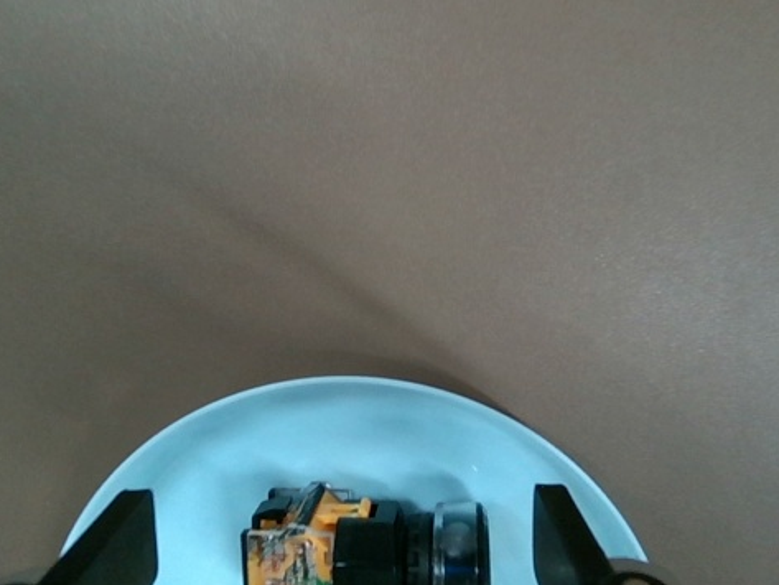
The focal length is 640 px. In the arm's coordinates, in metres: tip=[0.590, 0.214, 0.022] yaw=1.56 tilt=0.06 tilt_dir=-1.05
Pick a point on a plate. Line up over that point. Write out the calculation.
Plate: pixel (401, 434)
Going straight down, the gripper lands at: (360, 451)
Gap right in the image: about 0.012 m
Gap up in the image: about 0.006 m
Image right, in the arm's axes = (cos(yaw), sin(yaw)) = (cos(1.56), sin(1.56)) = (0.011, 1.000)
Image up, in the arm's axes = (-sin(yaw), cos(yaw)) = (-1.000, 0.011)
Move = gap right * image right + gap up * image up = 0.012 * (0.011, 1.000) + 0.006 * (-1.000, 0.011) = (-0.006, 0.012) m
New position = tip + move = (0.590, 0.214) + (-0.006, 0.012) = (0.584, 0.226) m
Distance to move = sqrt((-0.006)^2 + 0.012^2) = 0.013 m
Lined up to begin with (within 0.02 m)? 0.013 < 0.02, so yes
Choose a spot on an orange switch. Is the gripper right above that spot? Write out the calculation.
Orange switch: pixel (369, 574)
Going straight down, the gripper lands at: (360, 451)
Gap right in the image: about 0.004 m
Gap up in the image: about -0.021 m
Image right, in the arm's axes = (cos(yaw), sin(yaw)) = (cos(1.56), sin(1.56)) = (0.011, 1.000)
Image up, in the arm's axes = (-sin(yaw), cos(yaw)) = (-1.000, 0.011)
Move = gap right * image right + gap up * image up = 0.004 * (0.011, 1.000) + (-0.021) * (-1.000, 0.011) = (0.021, 0.004) m
New position = tip + move = (0.590, 0.214) + (0.021, 0.004) = (0.611, 0.218) m
Distance to move = sqrt(0.021^2 + 0.004^2) = 0.021 m
Lined up (within 0.02 m)? 0.021 >= 0.02, so no
